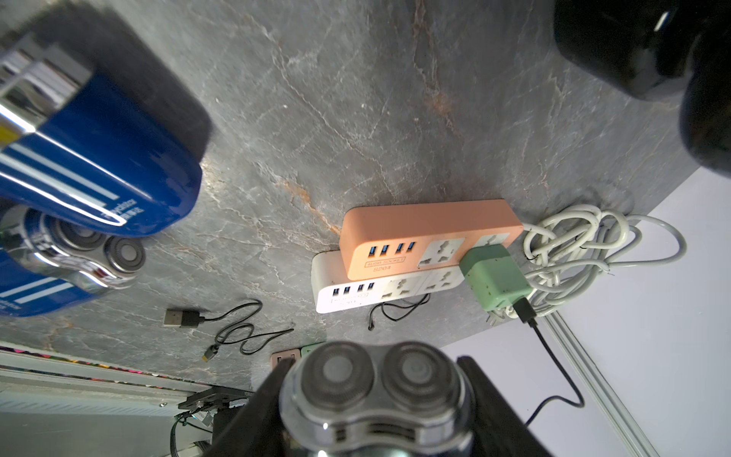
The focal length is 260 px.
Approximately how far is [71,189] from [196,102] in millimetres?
54

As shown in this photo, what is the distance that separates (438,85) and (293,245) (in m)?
0.14

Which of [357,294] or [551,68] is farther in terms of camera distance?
[357,294]

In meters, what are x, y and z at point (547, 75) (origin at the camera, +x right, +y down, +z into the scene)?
(0.109, -0.085, 0.156)

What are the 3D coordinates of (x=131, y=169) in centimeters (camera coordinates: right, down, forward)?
(-8.9, -2.0, 9.6)

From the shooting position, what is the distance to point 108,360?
0.25 metres

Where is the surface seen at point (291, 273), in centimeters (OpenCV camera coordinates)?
(-6.9, 4.0, 23.0)

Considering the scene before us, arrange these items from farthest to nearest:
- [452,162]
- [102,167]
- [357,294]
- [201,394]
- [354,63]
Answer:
[201,394] → [357,294] → [452,162] → [354,63] → [102,167]

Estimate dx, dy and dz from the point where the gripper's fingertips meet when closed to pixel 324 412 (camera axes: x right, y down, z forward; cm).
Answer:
(-1.0, -1.0, -3.6)

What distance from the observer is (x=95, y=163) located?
8.9cm

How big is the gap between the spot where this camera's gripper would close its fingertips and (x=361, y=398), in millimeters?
37

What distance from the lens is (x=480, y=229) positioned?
20.6 cm

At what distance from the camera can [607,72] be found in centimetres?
12.1

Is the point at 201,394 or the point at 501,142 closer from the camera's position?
the point at 501,142

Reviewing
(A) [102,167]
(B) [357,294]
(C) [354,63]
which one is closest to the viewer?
(A) [102,167]

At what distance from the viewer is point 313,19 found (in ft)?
0.34

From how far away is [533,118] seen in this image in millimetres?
178

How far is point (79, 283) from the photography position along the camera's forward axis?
4.91 inches

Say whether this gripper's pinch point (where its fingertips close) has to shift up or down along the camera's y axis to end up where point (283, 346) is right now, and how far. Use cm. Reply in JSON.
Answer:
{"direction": "down", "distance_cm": 10.6}

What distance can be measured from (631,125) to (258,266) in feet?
1.08

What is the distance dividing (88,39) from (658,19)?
20.4cm

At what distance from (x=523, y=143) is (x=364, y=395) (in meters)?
0.20

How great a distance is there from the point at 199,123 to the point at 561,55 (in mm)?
199

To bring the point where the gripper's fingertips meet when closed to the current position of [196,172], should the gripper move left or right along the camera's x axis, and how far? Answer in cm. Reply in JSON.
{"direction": "left", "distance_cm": 7.9}

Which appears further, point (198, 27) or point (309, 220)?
point (309, 220)

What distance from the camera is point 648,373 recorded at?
1.712 ft

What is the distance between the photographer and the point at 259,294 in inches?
9.43
